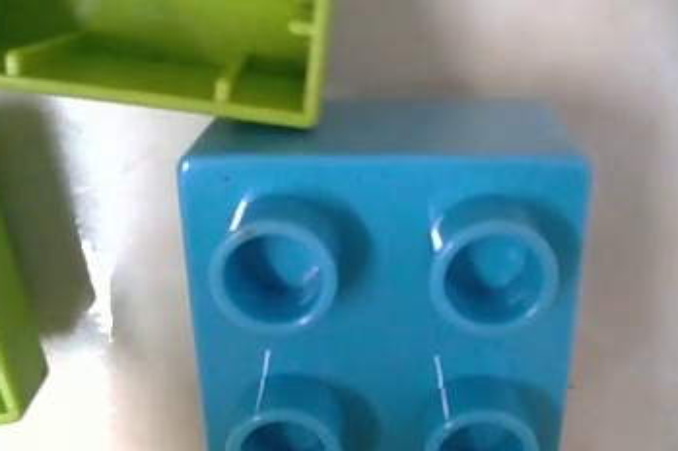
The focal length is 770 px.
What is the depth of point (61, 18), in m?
0.079
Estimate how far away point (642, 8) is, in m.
0.083
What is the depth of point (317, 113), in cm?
6.9
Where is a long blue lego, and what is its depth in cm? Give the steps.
Position in the image: (383, 257)
Opposite edges: (203, 400), (564, 400)
Apparent size = 564 - 203 = 361 px
Actual size: about 3.3 cm
Depth = focal length * actual size / apparent size = 770 * 3.3 / 361 = 7.0 cm
